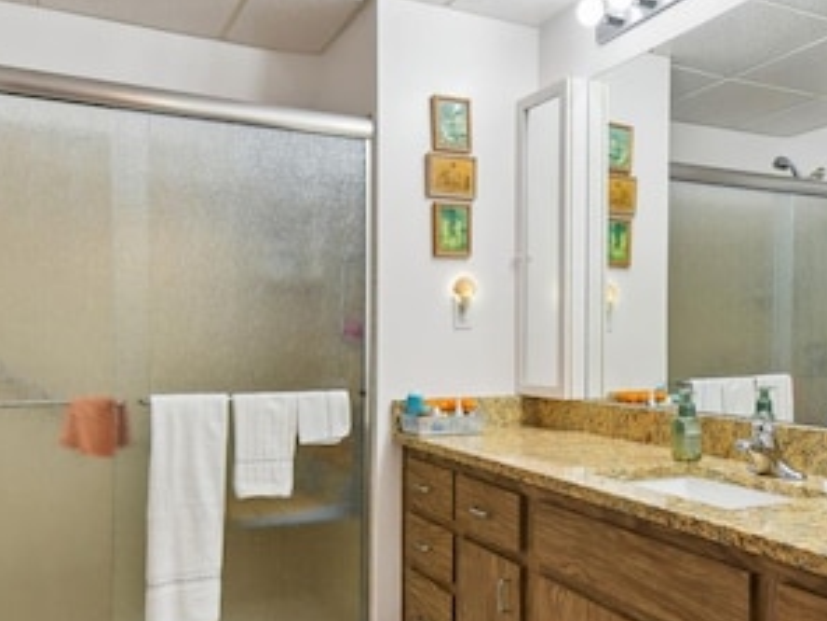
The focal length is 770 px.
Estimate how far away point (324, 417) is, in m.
2.59
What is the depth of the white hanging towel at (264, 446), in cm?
249.0
